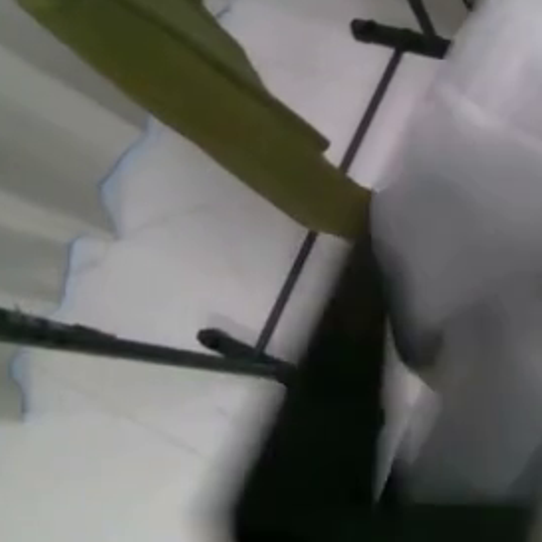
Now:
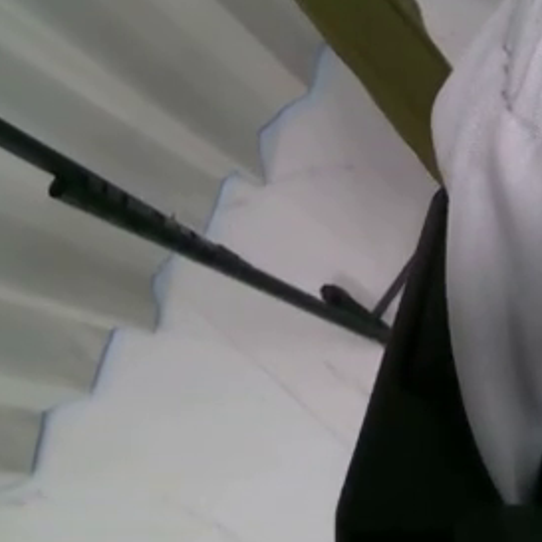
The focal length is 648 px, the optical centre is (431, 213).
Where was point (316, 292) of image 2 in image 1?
[194, 343]
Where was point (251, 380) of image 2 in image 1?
[141, 444]
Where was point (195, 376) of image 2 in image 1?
[79, 454]
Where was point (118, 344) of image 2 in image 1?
out of view
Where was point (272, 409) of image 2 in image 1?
[170, 469]
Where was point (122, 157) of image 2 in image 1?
out of view
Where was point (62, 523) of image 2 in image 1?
out of view
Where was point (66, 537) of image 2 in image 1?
out of view
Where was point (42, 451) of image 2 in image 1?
out of view
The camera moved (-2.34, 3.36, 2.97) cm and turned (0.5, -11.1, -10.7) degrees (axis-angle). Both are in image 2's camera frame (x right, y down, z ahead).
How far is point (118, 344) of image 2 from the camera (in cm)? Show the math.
Match in image 1: out of view, so can't triangulate
Depth by eye ≈ 144.7 cm
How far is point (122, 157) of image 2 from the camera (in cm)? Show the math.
Match in image 1: out of view, so can't triangulate
Depth by eye ≈ 128.1 cm
